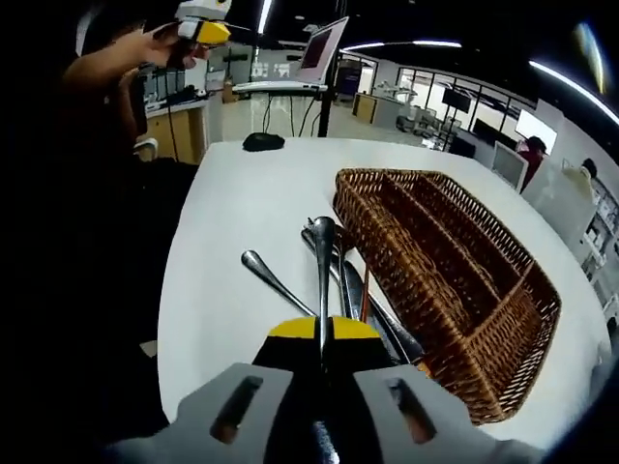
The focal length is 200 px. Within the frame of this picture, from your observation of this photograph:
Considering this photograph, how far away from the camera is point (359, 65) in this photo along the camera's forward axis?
16.072 feet

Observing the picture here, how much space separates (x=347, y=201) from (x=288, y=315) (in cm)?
15.1

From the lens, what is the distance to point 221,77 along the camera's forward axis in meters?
4.73

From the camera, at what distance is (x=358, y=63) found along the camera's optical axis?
15.932 feet

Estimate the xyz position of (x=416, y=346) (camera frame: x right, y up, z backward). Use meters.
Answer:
(0.083, -0.105, -0.140)

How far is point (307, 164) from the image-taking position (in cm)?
40.1

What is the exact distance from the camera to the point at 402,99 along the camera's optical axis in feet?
14.79

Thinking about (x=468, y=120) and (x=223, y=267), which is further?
(x=468, y=120)

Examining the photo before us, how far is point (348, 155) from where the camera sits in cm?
47.4

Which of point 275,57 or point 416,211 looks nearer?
point 416,211

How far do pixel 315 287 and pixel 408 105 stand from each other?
5.80 metres

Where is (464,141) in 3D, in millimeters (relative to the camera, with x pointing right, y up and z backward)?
(3155, 1831, -3366)

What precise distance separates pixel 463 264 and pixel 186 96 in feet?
7.72

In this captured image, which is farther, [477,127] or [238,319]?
[477,127]

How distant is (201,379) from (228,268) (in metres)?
0.12

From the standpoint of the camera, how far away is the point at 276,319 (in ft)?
0.52

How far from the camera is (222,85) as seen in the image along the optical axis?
16.105ft

